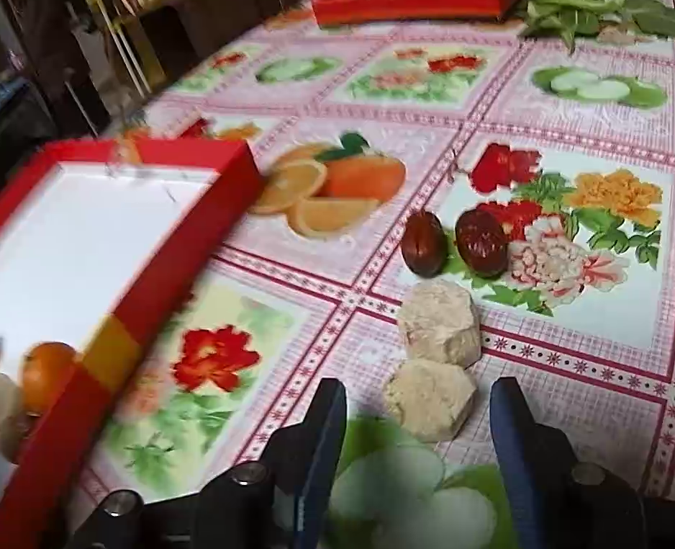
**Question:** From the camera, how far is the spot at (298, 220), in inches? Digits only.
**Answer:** 8.4

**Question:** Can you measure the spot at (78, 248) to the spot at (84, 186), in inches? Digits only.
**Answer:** 3.3

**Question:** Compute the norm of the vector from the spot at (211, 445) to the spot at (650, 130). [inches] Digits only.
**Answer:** 9.9

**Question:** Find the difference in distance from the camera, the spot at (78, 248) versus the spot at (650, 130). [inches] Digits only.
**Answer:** 3.0

